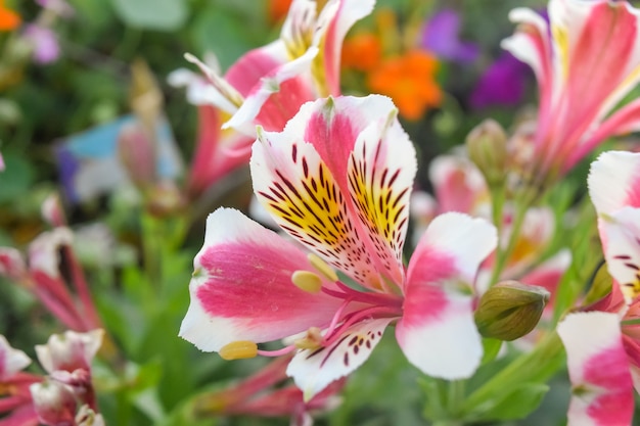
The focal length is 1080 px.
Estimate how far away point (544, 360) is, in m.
0.228
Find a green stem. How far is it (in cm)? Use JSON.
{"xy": [520, 371], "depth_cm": 23.5}
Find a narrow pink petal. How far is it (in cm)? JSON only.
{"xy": [340, 183], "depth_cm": 20.1}
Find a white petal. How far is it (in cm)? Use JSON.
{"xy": [335, 357], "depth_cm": 19.2}
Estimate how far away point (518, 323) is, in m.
0.193
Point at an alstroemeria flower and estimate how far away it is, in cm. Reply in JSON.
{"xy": [346, 236], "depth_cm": 20.7}
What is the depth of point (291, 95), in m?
0.220
